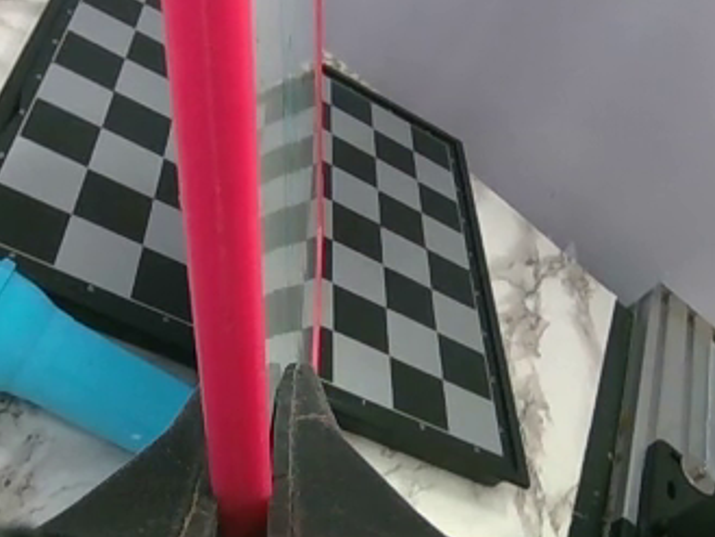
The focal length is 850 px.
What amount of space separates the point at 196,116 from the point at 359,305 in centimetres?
40.3

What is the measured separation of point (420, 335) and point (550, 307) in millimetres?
193

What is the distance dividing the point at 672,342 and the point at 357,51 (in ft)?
1.18

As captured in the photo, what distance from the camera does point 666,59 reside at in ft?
2.19

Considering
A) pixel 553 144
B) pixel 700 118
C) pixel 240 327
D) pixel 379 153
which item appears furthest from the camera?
pixel 553 144

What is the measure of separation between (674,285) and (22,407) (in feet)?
1.91

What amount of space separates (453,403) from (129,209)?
0.649ft

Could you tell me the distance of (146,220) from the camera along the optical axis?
1.350 feet

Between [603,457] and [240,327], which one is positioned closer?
[240,327]

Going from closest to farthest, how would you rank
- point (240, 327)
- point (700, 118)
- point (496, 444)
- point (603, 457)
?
point (240, 327), point (496, 444), point (603, 457), point (700, 118)

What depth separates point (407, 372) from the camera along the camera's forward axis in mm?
455

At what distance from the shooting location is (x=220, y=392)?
0.269 ft

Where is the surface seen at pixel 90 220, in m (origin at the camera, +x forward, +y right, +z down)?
(0.389, -0.125, -0.022)

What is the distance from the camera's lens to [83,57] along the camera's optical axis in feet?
1.54

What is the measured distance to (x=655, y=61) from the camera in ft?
2.20

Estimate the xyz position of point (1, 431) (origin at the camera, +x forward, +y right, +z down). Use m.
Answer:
(0.316, -0.137, 0.062)

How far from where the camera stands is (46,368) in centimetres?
30.7

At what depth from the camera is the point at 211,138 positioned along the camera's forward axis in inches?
2.65

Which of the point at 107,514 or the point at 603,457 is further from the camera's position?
the point at 603,457

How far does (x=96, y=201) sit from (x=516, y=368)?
0.29 metres

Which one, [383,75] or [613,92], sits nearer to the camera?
[613,92]

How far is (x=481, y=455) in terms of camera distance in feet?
1.47

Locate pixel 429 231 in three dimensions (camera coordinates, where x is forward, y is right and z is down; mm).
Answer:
(567, 46, -24)
